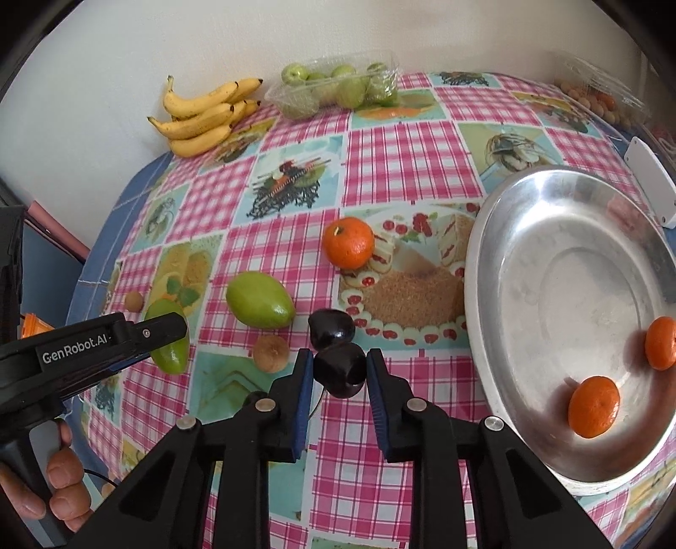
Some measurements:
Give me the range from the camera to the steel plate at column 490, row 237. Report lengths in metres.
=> It's 0.137m away.
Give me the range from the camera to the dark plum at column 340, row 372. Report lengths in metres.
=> It's 0.110m away.
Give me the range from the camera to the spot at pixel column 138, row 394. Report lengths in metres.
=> It's 0.199m away.
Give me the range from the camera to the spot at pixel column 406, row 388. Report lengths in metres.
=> It's 0.088m away.
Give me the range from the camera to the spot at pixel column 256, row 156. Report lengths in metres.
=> It's 0.296m away.
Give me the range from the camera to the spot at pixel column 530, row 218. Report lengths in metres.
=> It's 0.149m away.
